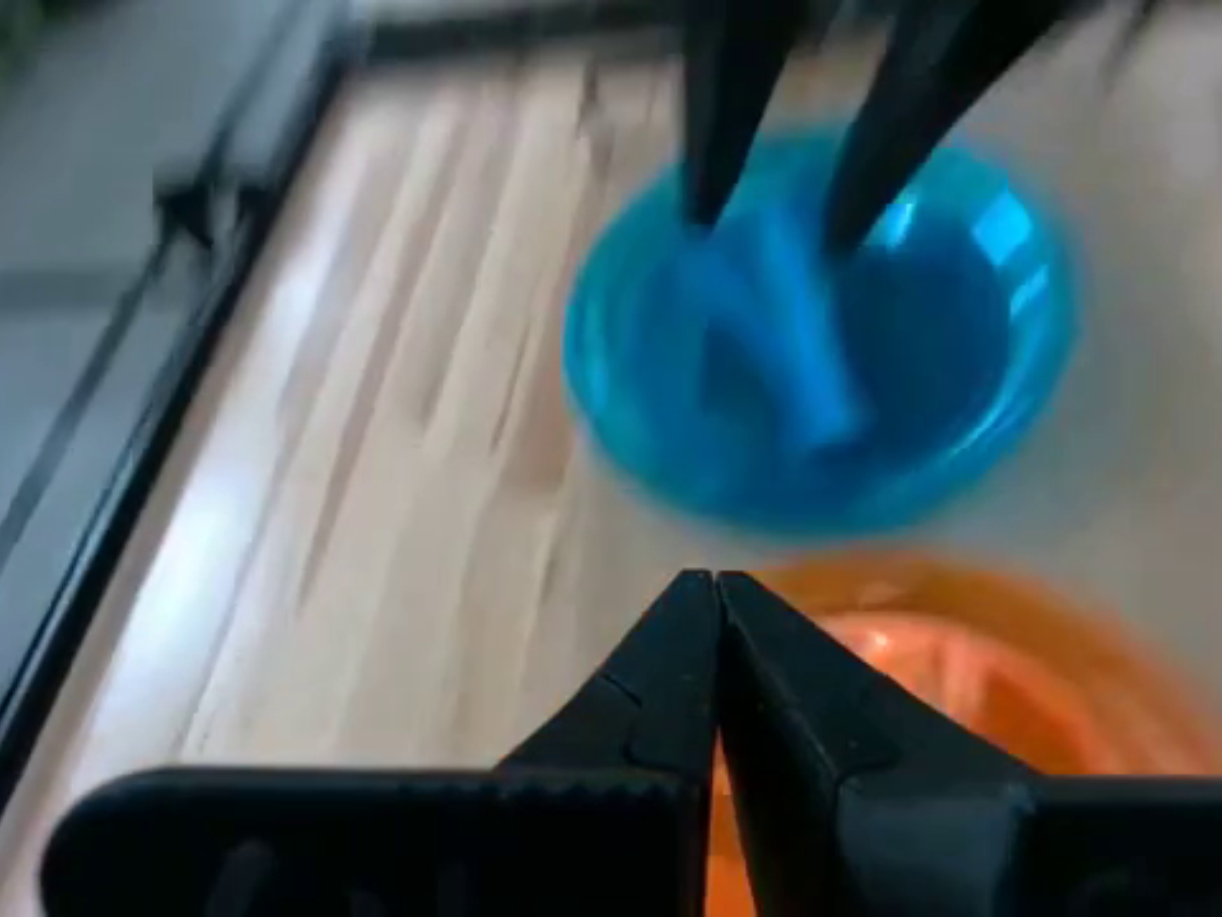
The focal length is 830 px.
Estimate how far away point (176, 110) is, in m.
2.463
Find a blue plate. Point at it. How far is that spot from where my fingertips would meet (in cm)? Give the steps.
Where the fingertips would meet: at (723, 609), depth ≈ 11.0 cm
Blue plate: at (803, 390), depth ≈ 27.1 cm
Ahead = object depth - fingertip depth = 27.1 - 11.0 = 16.1 cm
Right of the fingertips ≈ 4.1 cm
Down from the fingertips ≈ -4.3 cm
Straight-line distance = √(ahead² + right² + down²) = √(16.1² + 4.1² + (-4.3)²) = 17.2 cm
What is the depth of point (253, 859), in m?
0.035
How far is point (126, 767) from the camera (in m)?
0.430
